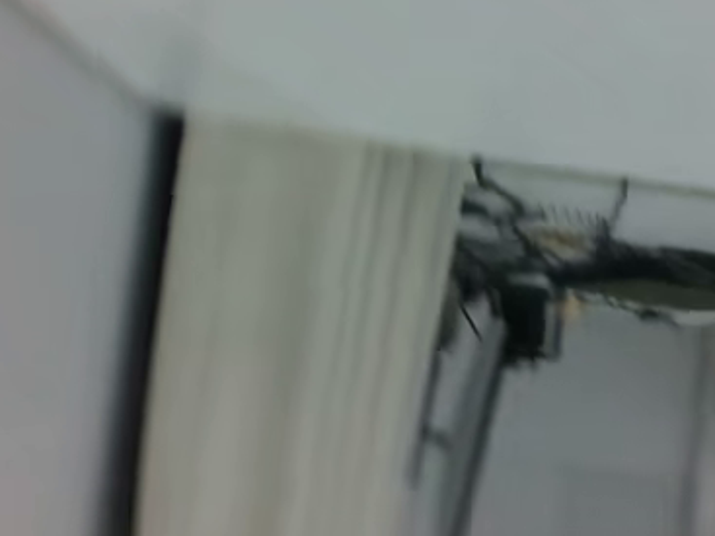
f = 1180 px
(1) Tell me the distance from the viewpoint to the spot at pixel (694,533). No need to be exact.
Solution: ~2.6 metres
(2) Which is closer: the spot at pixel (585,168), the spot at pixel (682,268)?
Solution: the spot at pixel (585,168)
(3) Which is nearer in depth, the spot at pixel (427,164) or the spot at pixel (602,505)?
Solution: the spot at pixel (427,164)
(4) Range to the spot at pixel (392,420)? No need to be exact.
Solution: ~0.8 metres
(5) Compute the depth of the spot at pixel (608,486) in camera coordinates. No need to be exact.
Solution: ~2.6 metres
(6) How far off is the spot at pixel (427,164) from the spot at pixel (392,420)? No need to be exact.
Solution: ~0.2 metres
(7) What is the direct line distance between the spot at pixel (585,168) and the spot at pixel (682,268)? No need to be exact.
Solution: ~0.8 metres
